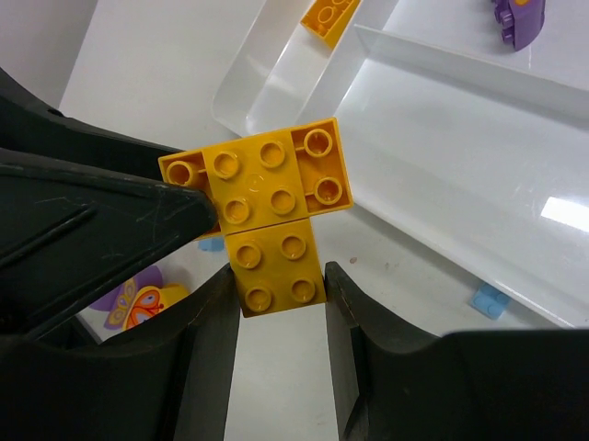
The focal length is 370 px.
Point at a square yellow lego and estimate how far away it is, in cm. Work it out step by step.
Pixel: (274, 259)
Edge pixels: (267, 227), (285, 310)
Apparent size = sqrt((285 - 267)^2 + (310 - 227)^2) = 85 px
Real size ≈ 3.1 cm
Depth = focal length * real size / apparent size = 370 * 3.1 / 85 = 13.5 cm
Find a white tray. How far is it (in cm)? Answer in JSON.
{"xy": [465, 135], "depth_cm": 22.6}
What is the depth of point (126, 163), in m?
0.149
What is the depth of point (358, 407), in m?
0.067
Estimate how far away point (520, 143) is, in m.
0.209
